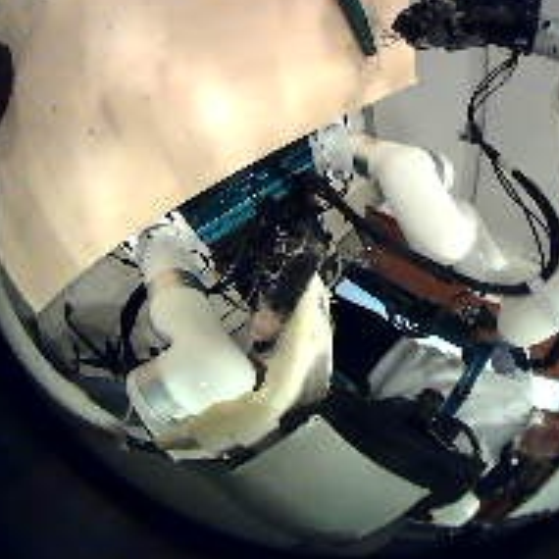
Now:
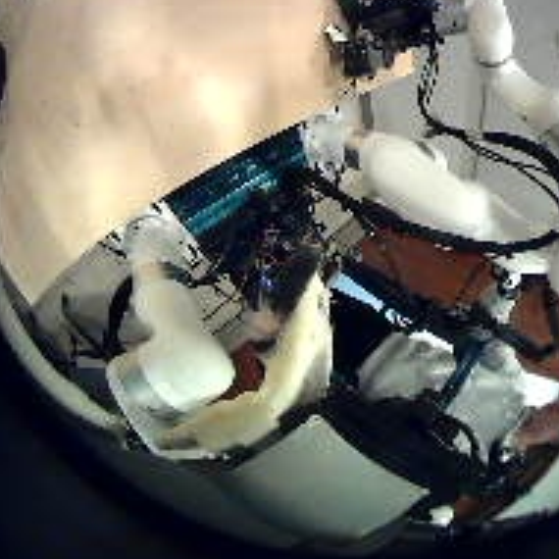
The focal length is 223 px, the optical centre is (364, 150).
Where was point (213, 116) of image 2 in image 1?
[225, 127]
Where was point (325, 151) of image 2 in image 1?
[334, 160]
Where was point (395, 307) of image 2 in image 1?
[404, 313]
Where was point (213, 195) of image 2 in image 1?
[224, 204]
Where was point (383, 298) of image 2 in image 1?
[392, 304]
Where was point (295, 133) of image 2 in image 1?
[305, 144]
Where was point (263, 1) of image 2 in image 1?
[271, 15]
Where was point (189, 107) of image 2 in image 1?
[202, 119]
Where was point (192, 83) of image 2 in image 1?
[204, 96]
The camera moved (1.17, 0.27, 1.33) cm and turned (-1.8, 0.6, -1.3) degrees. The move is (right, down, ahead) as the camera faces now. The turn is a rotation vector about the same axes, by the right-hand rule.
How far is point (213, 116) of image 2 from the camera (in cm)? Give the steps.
Same point in image 1: (225, 127)
Lens distortion: too large to triangulate
Estimated depth ≈ 32.4 cm
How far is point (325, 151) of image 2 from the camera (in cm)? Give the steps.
Same point in image 1: (334, 160)
Lens distortion: small
With the camera's turn undone = (334, 160) rotated by (1.8, -0.6, 1.3) degrees = (332, 152)
Parallax in x = 332 - 325 = 7 px, too small to triangulate
Estimated depth ≈ 52.6 cm
